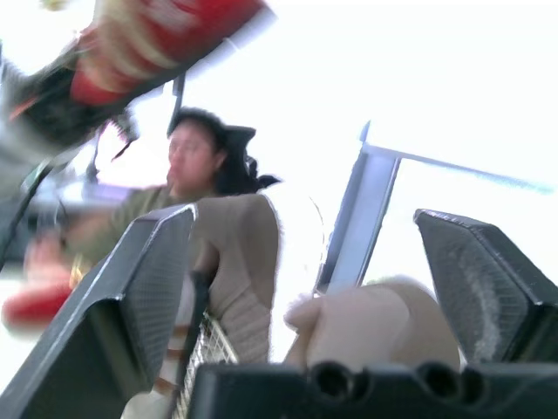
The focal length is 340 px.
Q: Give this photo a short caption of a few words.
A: Seated person beyond dark gripper jaws
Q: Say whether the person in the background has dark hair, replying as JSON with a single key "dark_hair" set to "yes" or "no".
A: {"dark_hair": "yes"}
Q: Checking: how far is the person near (204,166) from my camera right now? [inches]
A: 37.0 inches
Q: Can you estimate how far the spot at (97,289) is from the spot at (105,372)? [inches]
A: 0.6 inches
Q: The person near (204,166) from the spot at (521,295), distance? [inches]
A: 36.4 inches
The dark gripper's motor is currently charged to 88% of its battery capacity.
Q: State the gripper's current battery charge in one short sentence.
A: The gripper's battery charge is 88%.
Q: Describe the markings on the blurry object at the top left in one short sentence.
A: It is red with pale, tan-coloured bands across it.
